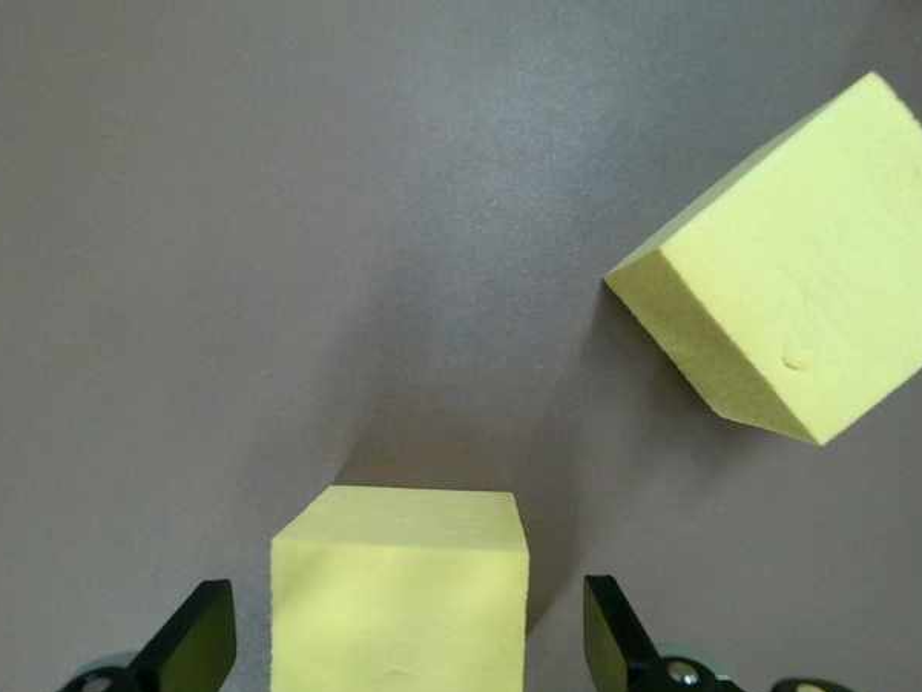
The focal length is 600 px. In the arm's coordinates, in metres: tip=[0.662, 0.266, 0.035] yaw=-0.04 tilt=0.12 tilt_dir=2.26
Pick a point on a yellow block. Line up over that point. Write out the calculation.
Yellow block: pixel (784, 290)
Going straight down, the gripper lands at: (409, 586)
Error right in the picture ~ 0.090 m
Error up in the picture ~ 0.078 m
Picture right, in the arm's axes = (cos(yaw), sin(yaw)) = (cos(-0.04), sin(-0.04)) = (0.999, -0.040)
Picture up, in the arm's axes = (-sin(yaw), cos(yaw)) = (0.040, 0.999)
Move = error right * picture right + error up * picture up = 0.090 * (0.999, -0.040) + 0.078 * (0.040, 0.999) = (0.093, 0.074) m
New position = tip + move = (0.662, 0.266) + (0.093, 0.074) = (0.755, 0.340) m
Length of the move = sqrt(0.093**2 + 0.074**2) = 0.119 m
Lined up before moving (within 0.02 m)? 0.119 >= 0.02, so no
